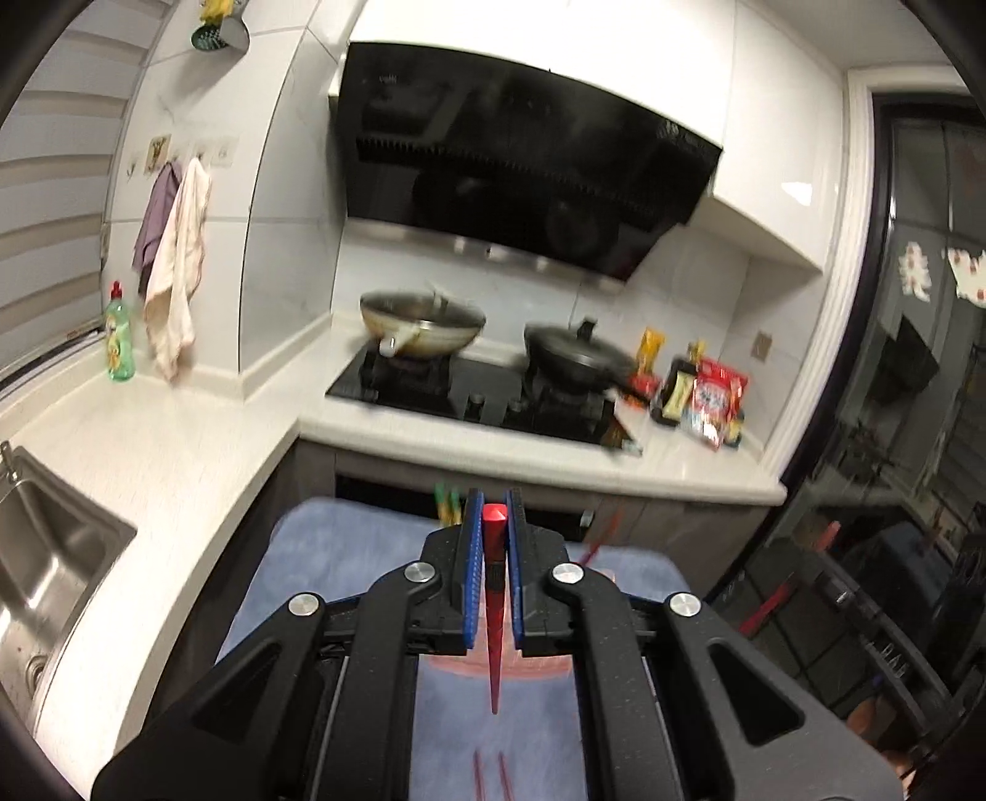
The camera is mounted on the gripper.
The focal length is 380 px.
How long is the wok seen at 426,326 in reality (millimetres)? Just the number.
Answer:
294
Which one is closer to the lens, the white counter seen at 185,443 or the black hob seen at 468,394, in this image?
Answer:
white counter
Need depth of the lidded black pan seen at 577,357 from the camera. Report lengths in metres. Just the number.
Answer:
0.868
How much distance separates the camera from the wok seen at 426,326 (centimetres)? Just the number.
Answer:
80.8
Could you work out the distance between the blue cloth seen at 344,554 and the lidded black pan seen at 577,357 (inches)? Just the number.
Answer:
25.5
